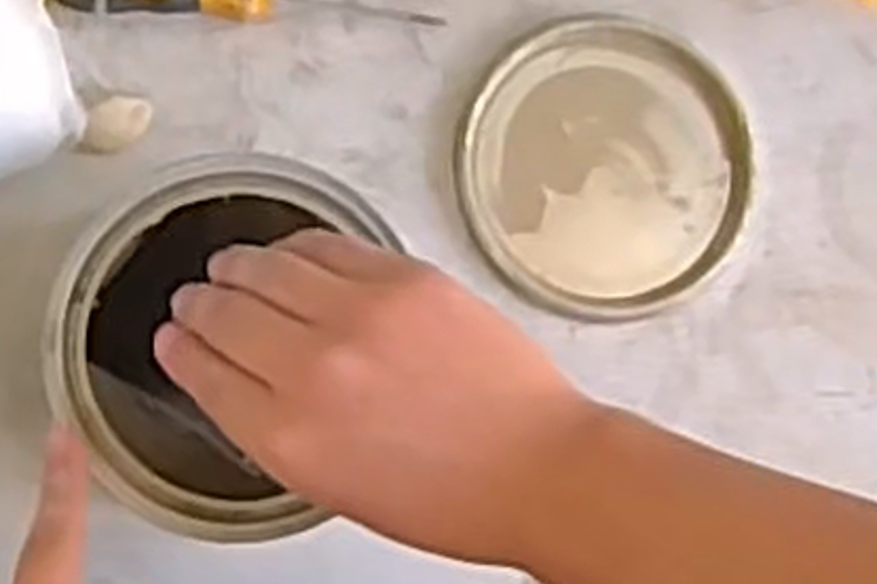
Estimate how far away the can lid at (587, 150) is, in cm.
63.9
